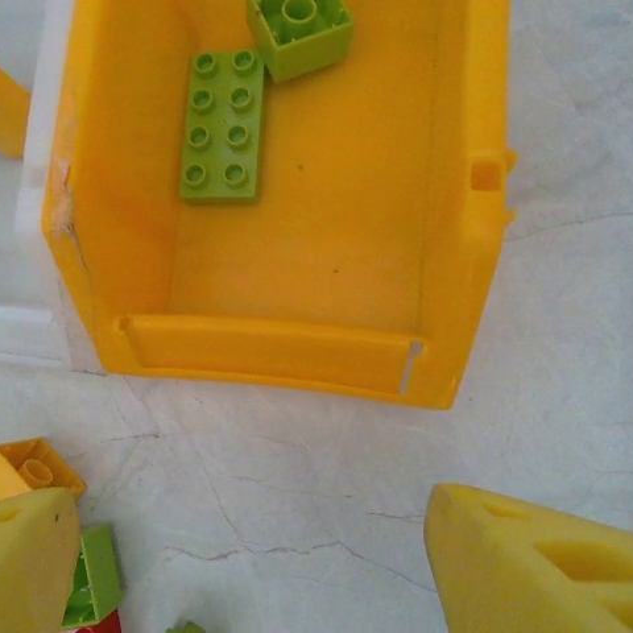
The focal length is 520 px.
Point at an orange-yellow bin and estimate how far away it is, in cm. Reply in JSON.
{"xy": [274, 350], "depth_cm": 16.5}
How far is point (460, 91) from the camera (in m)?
0.128
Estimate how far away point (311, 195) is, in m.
0.207
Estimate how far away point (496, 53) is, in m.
0.122
